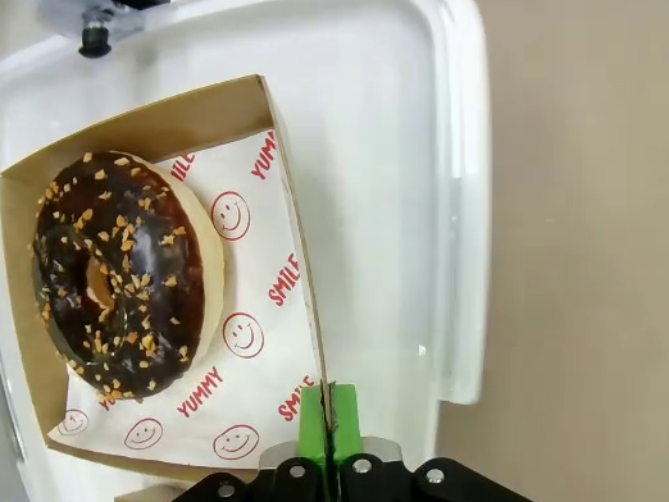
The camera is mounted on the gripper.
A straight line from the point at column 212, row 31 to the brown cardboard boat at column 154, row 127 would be 6 cm long.
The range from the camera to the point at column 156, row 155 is 17 cm.
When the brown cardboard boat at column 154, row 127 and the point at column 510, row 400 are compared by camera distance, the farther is the point at column 510, row 400.
